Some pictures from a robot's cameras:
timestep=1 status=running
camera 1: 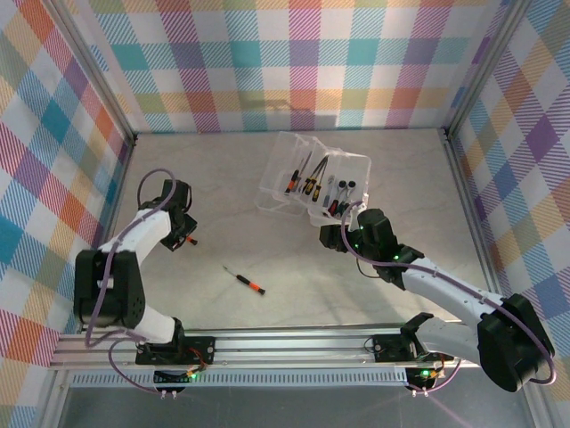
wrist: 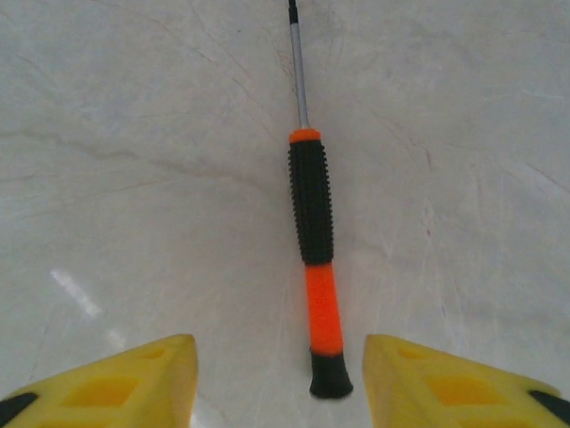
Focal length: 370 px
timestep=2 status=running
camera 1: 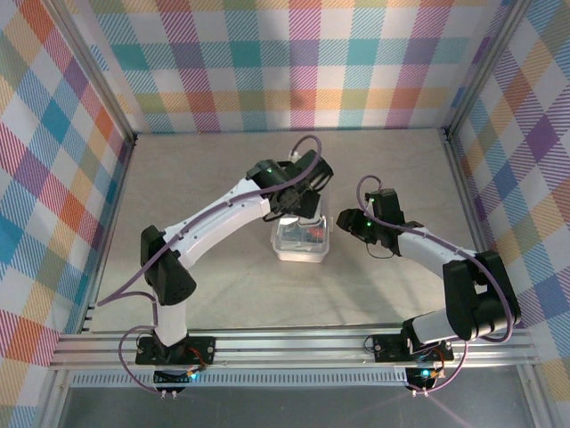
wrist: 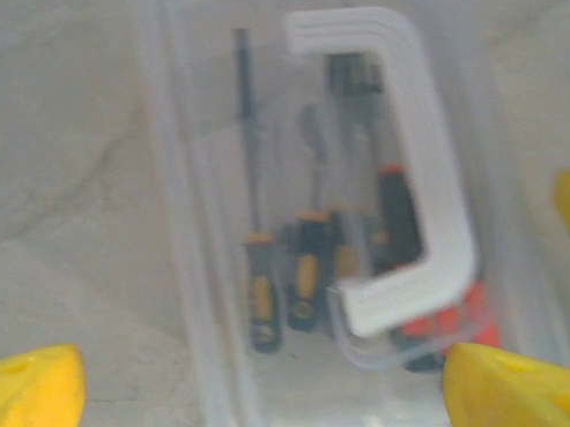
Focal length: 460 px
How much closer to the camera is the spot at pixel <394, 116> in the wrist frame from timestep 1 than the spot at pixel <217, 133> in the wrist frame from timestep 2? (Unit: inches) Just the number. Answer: 6.8
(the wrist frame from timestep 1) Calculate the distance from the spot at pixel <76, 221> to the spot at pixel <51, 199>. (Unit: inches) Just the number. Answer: 0.4
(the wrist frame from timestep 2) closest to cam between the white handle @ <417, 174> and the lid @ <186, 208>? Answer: white handle
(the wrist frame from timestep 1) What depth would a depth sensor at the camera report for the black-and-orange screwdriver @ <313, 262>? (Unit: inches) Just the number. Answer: 5.0
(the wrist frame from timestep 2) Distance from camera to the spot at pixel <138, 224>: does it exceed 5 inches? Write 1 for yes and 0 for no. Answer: 1
